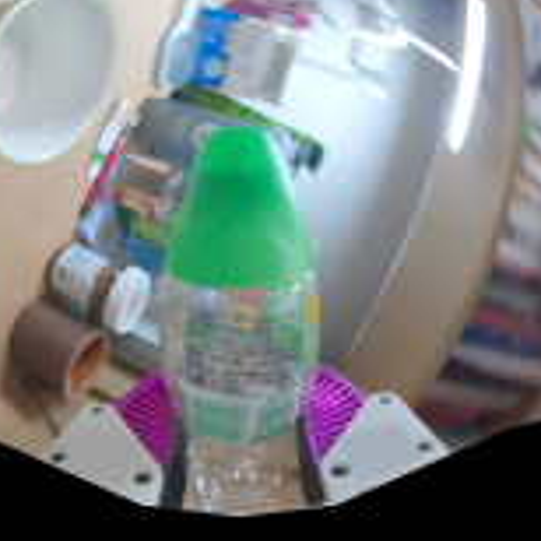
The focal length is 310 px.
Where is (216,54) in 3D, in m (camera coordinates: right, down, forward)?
(-0.072, -0.309, 0.358)

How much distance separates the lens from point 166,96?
1.257 ft

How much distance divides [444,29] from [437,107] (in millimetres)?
241

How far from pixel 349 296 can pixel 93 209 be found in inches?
20.95

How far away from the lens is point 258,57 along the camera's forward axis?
35.2cm

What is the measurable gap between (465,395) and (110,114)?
0.575 metres

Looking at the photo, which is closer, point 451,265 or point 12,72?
point 12,72

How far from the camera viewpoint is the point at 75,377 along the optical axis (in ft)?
1.020

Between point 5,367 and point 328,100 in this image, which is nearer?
point 5,367

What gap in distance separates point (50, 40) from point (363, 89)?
2.035 ft

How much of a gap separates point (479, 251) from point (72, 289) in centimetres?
45.5

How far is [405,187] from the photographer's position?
23.84 inches

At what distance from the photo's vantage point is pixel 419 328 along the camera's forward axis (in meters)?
0.371

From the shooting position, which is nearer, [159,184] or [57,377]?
[57,377]

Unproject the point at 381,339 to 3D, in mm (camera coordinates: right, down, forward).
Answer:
(186, 117, 484)

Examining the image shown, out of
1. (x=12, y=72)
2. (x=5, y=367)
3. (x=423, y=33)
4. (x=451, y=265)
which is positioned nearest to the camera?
(x=12, y=72)

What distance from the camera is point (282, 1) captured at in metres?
0.363

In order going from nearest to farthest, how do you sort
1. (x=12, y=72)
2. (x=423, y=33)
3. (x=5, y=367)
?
(x=12, y=72)
(x=5, y=367)
(x=423, y=33)

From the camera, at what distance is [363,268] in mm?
649

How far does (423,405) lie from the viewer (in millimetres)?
348

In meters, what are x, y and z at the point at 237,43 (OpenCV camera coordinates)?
(-0.039, -0.316, 0.345)

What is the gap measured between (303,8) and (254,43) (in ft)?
0.412

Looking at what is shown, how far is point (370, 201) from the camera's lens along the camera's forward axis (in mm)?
618
